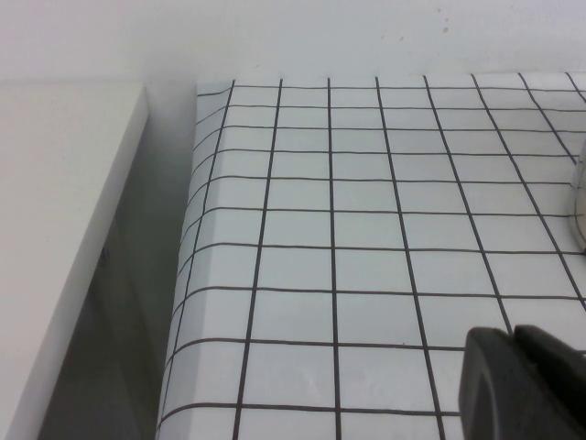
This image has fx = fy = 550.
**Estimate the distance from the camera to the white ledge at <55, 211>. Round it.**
0.39 metres

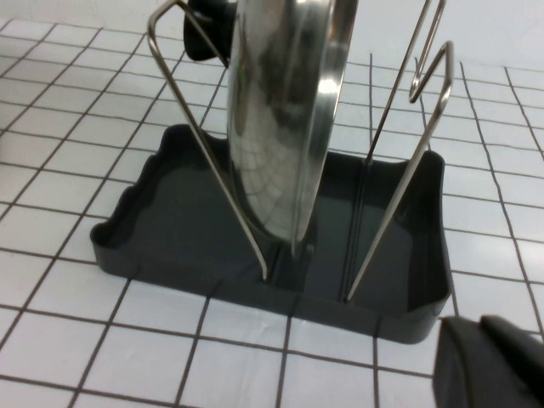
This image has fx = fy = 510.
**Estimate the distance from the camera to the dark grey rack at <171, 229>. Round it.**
0.35 metres

